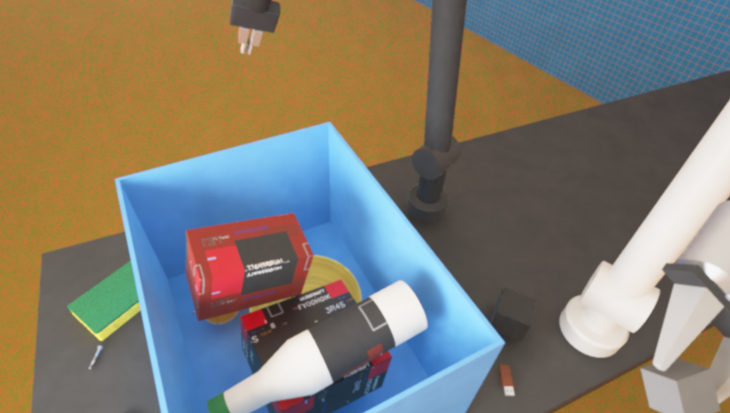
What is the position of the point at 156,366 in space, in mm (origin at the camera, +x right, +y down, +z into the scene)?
(-186, 143, 389)

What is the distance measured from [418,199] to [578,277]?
0.30 m

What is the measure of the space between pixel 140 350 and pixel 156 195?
0.23m

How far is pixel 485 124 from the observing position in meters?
2.50

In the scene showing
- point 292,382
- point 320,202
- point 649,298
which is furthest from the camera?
point 320,202

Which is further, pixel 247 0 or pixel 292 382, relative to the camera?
pixel 247 0

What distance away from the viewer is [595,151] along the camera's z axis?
1.00 metres

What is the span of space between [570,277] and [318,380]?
1.672 feet

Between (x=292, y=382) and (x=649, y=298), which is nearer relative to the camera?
(x=292, y=382)

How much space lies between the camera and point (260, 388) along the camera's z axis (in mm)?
428

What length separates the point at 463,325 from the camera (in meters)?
0.47

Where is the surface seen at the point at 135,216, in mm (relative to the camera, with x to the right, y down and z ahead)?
(-310, 13, 590)

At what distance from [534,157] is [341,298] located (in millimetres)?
622

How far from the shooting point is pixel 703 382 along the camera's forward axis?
0.753 ft

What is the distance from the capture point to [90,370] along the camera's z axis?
23.75 inches

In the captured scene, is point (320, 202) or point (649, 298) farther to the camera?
point (320, 202)

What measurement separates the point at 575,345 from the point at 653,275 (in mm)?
167

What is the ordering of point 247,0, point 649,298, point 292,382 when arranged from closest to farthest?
1. point 292,382
2. point 649,298
3. point 247,0

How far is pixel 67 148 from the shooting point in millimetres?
2209

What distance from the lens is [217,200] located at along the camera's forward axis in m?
0.65

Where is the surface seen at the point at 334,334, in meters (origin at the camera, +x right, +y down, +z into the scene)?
(-0.031, 0.130, 0.443)

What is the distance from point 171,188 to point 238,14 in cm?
42.7

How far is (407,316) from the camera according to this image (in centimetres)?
45.8
